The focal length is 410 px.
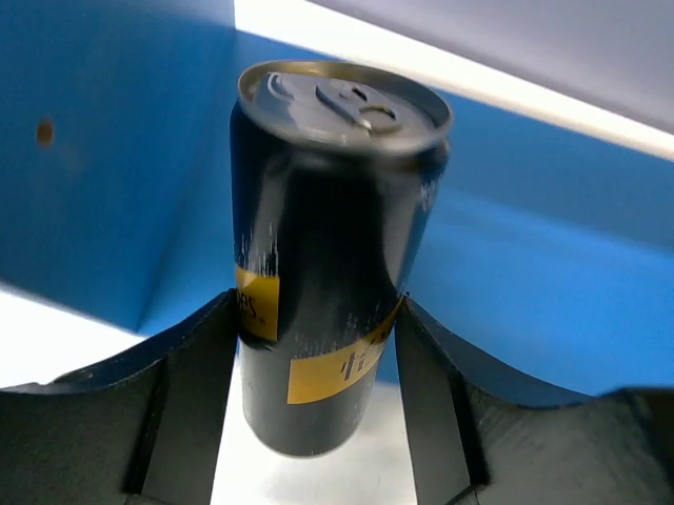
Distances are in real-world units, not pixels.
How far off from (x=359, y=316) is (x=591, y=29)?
283 mm

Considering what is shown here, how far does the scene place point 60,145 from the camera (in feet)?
0.337

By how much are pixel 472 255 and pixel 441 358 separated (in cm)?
17.6

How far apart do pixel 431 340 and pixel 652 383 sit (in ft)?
0.786

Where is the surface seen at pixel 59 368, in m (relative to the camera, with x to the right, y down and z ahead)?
(-0.135, 0.056, 0.200)

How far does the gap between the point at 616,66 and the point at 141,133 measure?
319mm

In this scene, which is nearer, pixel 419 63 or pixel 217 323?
pixel 217 323

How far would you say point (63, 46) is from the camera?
9.3cm

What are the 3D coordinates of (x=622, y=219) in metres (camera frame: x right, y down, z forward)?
(0.199, -0.025, 0.282)

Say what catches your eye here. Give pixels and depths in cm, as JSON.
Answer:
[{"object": "shelf", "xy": [106, 210], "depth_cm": 13.9}, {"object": "dark can", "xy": [332, 264], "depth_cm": 9.7}]

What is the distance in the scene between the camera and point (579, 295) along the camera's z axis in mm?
259

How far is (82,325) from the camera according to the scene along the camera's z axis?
0.207 meters

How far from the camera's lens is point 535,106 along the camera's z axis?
29.8 centimetres

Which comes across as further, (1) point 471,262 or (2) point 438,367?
(1) point 471,262

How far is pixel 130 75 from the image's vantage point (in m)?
0.130

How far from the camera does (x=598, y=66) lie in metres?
0.294

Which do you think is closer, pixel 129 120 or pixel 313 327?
pixel 313 327

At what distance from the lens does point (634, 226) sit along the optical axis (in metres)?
0.283
